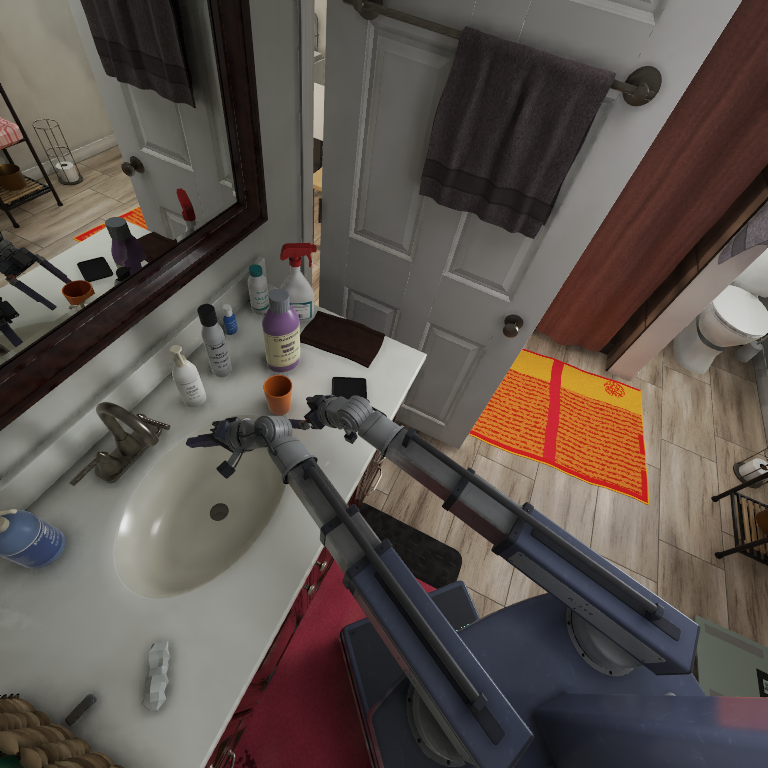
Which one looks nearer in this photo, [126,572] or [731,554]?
[126,572]

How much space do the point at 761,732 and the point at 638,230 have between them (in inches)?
87.19

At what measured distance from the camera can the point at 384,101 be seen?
1.128 metres

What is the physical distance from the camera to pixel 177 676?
2.453 feet

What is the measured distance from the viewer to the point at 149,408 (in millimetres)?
1053

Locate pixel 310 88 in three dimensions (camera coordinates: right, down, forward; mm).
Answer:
(-209, -840, 1169)

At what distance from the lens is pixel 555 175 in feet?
3.340

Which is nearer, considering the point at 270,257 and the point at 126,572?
the point at 126,572

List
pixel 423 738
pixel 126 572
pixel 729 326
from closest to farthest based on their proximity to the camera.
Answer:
pixel 423 738
pixel 126 572
pixel 729 326

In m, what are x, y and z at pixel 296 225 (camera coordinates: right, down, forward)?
(-0.309, -0.559, 1.450)

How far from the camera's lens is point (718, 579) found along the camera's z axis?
1.967m

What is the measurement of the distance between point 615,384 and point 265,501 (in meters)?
2.392

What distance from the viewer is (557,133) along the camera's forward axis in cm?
95.5

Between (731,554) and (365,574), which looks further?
(731,554)

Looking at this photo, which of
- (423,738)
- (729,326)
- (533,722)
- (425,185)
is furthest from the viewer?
(729,326)

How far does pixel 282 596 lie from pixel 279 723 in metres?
0.939

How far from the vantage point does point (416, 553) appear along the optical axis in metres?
1.823

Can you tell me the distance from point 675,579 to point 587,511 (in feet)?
1.522

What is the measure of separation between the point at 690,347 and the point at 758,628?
169.4cm

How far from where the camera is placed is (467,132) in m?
1.035

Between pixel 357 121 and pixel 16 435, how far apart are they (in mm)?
1144

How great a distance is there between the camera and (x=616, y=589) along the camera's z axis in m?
0.696

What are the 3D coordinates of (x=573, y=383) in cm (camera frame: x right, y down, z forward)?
(119.0, -0.3, 258.1)
